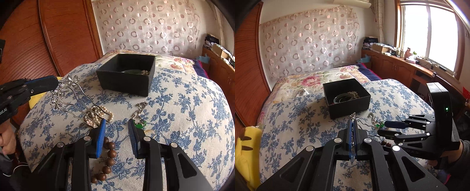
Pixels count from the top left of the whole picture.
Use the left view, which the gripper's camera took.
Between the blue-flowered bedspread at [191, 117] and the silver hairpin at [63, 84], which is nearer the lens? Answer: The silver hairpin.
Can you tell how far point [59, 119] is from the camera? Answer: 19.4 centimeters.
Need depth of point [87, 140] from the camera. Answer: 7.3 centimeters.
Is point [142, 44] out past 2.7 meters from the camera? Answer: No.
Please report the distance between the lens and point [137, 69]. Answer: 27.7 centimeters.
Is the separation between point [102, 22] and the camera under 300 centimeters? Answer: Yes.
